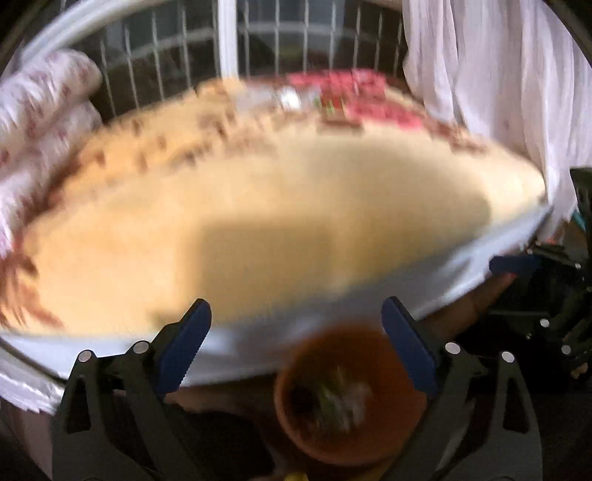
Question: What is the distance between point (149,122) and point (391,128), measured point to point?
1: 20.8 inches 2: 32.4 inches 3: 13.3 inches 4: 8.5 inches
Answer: 1

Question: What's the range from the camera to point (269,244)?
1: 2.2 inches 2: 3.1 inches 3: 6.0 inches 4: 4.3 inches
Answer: 3

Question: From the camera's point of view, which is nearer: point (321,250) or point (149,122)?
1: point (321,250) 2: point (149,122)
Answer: 1

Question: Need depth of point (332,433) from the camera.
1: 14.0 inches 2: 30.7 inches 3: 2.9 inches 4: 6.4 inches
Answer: 1

